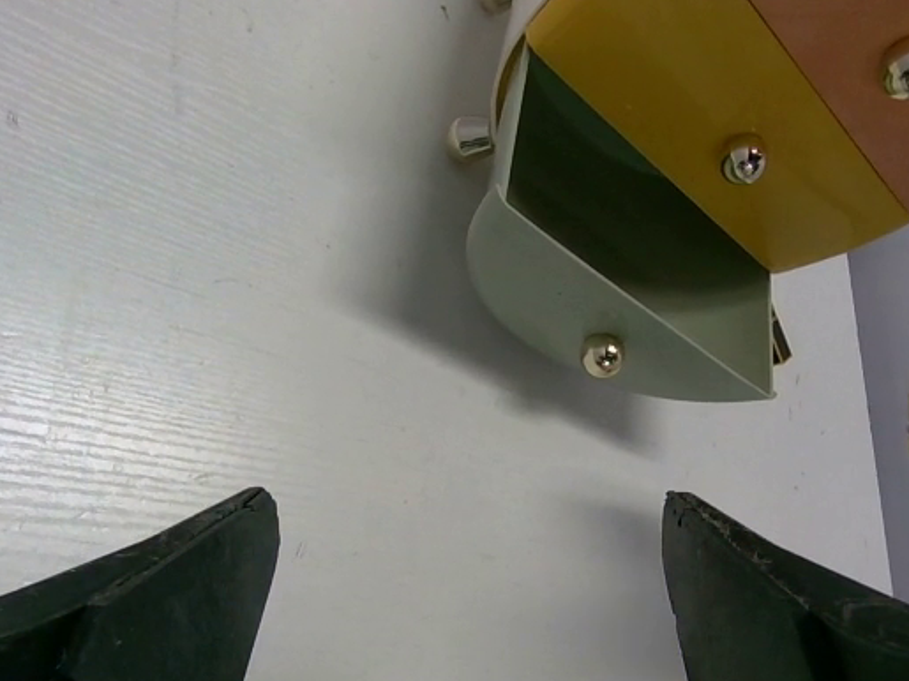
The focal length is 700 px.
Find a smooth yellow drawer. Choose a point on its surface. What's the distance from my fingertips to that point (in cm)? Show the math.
Where the fingertips would meet: at (466, 506), depth: about 14.9 cm
Smooth yellow drawer: at (687, 76), depth: about 30.0 cm
Forward = object depth - fingertip depth = 30.0 - 14.9 = 15.1 cm
Right of the fingertips: about 9.1 cm
Down from the fingertips: about -17.0 cm
Distance = sqrt(forward^2 + right^2 + down^2) = sqrt(15.1^2 + 9.1^2 + (-17.0)^2) = 24.5 cm
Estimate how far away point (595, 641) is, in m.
0.394
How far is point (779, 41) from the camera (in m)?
0.282
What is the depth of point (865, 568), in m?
0.661
